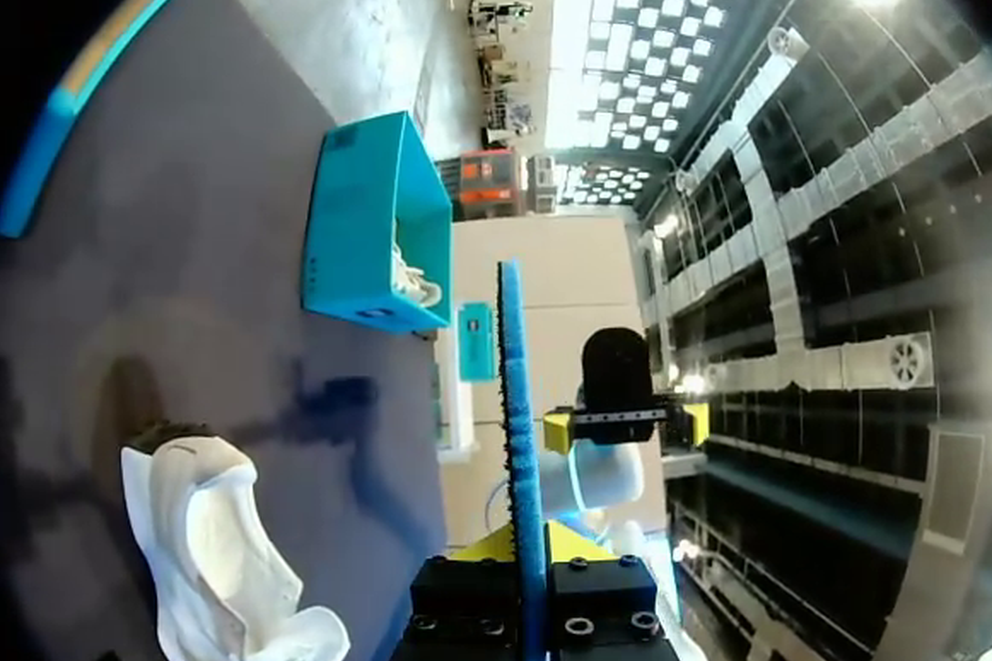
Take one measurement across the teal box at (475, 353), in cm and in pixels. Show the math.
Physical span ~ 40.6 cm
Edge pixels: (474, 302), (477, 381)
Apparent span = sqrt((477 - 474)**2 + (381 - 302)**2) = 79 px
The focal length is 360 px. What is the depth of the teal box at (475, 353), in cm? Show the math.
Distance from the camera = focal length * physical span / apparent span = 360 * 40.6 / 79 = 185.0 cm
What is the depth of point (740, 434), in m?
5.54
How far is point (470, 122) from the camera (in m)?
5.40
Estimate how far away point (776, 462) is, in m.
4.61
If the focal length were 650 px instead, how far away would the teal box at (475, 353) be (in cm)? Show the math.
Distance from the camera = focal length * physical span / apparent span = 650 * 40.6 / 79 = 334.1 cm
